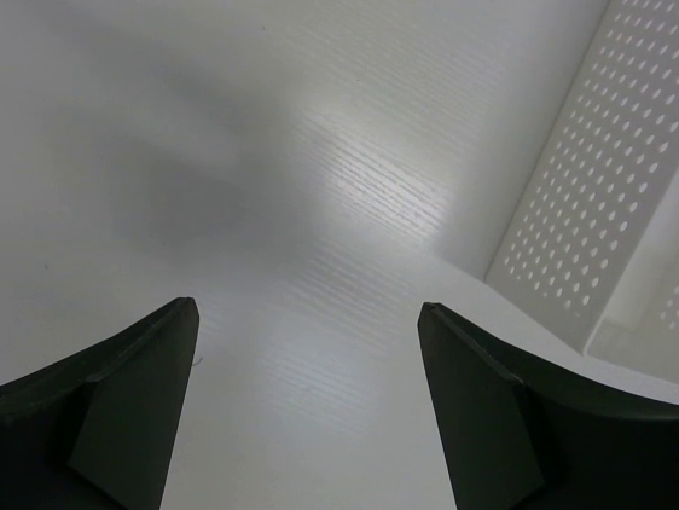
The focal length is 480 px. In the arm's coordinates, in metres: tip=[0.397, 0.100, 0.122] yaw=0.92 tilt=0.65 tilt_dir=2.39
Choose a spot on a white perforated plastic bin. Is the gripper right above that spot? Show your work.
White perforated plastic bin: at (607, 180)
Where the gripper would land: (287, 234)
Gap right in the picture ≈ 0.151 m
Gap up in the picture ≈ 0.036 m
Picture right, in the arm's axes = (cos(yaw), sin(yaw)) = (cos(0.92), sin(0.92)) = (0.606, 0.796)
Picture up, in the arm's axes = (-sin(yaw), cos(yaw)) = (-0.796, 0.606)
Move = gap right * picture right + gap up * picture up = 0.151 * (0.606, 0.796) + 0.036 * (-0.796, 0.606) = (0.063, 0.142) m
Goal = tip + move = (0.397, 0.100) + (0.063, 0.142) = (0.460, 0.242) m
Length of the move = sqrt(0.063^2 + 0.142^2) = 0.155 m
Lined up (within 0.02 m)? 0.155 >= 0.02, so no
